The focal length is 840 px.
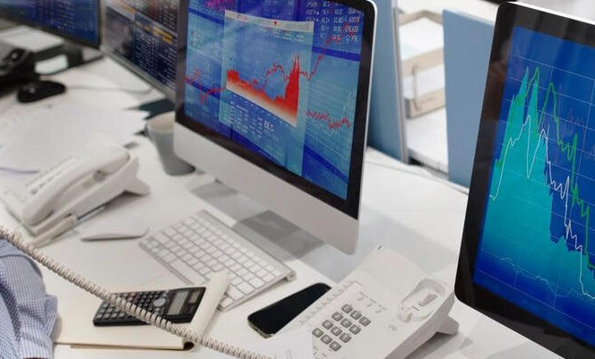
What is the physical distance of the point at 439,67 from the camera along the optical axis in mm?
2155

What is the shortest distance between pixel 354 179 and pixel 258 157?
267mm

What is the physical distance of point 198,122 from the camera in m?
1.70

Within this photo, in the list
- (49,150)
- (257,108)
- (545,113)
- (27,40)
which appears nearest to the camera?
(545,113)

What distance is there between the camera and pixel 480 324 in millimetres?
1383

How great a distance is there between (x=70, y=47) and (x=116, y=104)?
37cm

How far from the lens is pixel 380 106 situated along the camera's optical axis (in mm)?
1842

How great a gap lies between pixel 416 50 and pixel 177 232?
83cm

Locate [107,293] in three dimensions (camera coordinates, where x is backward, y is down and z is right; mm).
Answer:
(-1435, 197, -329)

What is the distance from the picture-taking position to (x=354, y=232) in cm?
141

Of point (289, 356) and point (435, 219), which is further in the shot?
point (435, 219)

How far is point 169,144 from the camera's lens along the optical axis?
6.14 ft

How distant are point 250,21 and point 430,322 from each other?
62cm

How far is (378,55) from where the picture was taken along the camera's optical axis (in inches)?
67.1

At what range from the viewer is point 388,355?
125 centimetres

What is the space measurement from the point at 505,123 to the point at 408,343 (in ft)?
1.22

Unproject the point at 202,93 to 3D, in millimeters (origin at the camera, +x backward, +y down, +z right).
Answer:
(-1667, -169, -186)

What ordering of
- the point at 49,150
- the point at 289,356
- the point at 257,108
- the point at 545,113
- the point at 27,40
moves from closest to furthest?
the point at 545,113 < the point at 289,356 < the point at 257,108 < the point at 49,150 < the point at 27,40

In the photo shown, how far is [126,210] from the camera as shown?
69.9 inches

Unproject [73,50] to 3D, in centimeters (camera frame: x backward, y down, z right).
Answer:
(-249, -38, -66)

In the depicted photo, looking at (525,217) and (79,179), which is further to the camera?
(79,179)

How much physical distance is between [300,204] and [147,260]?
33 centimetres

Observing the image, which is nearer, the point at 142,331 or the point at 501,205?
the point at 501,205
